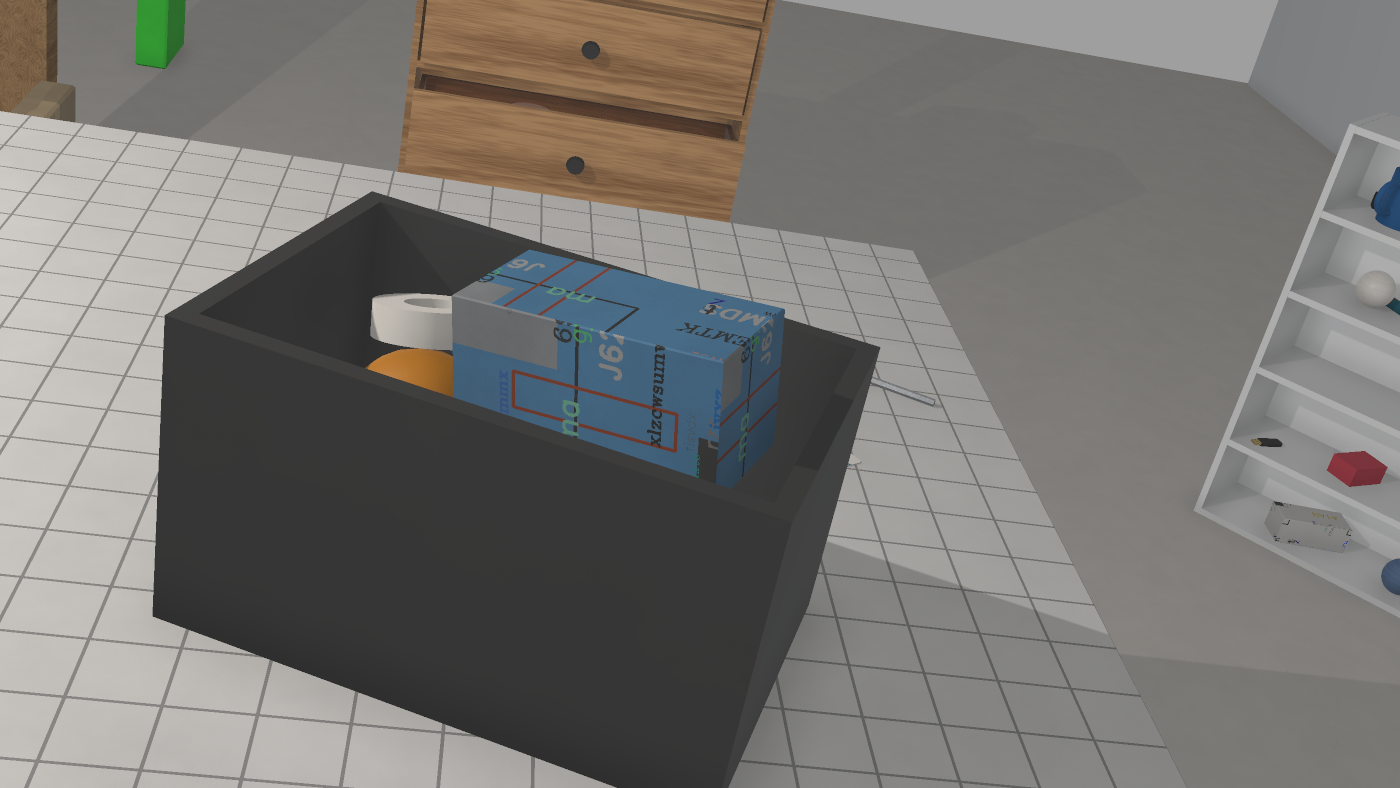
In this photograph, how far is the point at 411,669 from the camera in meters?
0.749

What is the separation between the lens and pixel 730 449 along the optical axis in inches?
28.23

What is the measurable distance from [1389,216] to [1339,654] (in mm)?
645

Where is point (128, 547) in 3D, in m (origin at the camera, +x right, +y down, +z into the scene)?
(-0.304, 0.082, 0.830)

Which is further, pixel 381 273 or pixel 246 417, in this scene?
pixel 381 273

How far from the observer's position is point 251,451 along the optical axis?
0.724 m

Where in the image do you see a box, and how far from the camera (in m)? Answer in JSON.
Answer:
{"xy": [622, 362], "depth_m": 0.706}

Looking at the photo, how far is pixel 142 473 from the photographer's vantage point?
0.893 metres

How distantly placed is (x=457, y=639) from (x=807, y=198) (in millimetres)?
2866

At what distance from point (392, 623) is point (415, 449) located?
0.097m

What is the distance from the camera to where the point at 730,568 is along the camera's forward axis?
673 millimetres

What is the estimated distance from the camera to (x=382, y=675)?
2.480 feet

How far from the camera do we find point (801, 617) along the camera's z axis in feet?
2.893

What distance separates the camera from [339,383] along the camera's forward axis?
69.4cm

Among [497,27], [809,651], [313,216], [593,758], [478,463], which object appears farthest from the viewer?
[497,27]

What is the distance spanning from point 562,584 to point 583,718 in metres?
0.072

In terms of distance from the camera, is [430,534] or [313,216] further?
[313,216]

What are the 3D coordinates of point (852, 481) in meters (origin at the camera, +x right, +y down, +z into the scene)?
(0.102, 0.059, 1.046)
